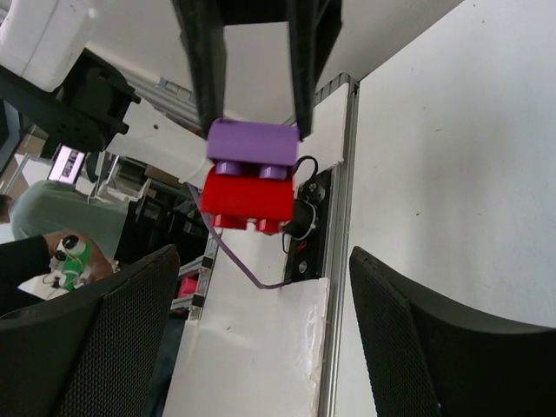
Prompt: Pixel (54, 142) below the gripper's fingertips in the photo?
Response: No.

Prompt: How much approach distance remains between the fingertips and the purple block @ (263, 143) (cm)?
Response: That'd be 1.1 centimeters.

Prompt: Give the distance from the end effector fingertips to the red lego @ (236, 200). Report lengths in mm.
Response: Roughly 40 millimeters.

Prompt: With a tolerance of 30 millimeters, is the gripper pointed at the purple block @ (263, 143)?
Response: no

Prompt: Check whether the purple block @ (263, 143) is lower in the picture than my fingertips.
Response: No.

